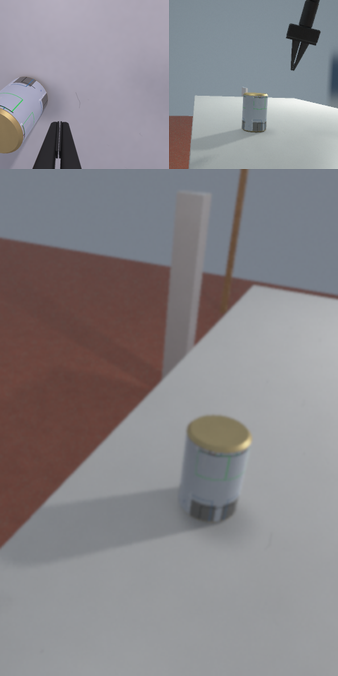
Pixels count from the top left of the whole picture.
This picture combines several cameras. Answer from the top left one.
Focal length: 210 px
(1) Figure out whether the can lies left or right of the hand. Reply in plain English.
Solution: That's left.
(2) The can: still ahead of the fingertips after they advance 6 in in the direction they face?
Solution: no
